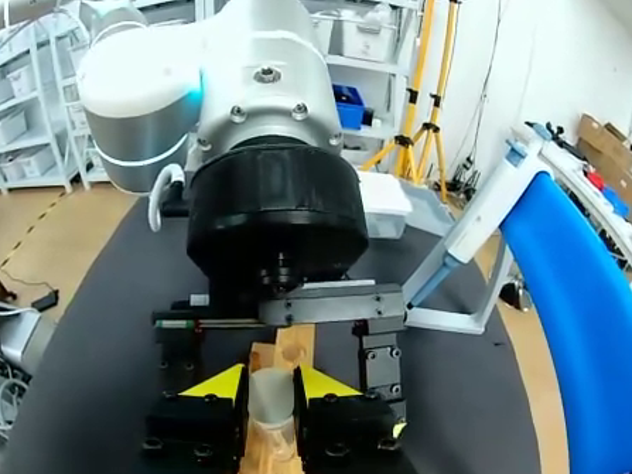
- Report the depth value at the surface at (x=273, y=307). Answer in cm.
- 13.6 centimetres
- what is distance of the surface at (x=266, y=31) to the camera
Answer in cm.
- 17.6 centimetres
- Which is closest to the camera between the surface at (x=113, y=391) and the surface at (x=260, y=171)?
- the surface at (x=260, y=171)
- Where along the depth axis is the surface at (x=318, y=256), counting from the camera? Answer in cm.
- 10.7 centimetres
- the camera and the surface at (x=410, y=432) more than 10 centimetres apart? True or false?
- true
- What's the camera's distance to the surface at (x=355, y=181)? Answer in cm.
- 10.6 centimetres
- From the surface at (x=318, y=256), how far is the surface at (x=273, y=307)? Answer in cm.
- 4.4 centimetres
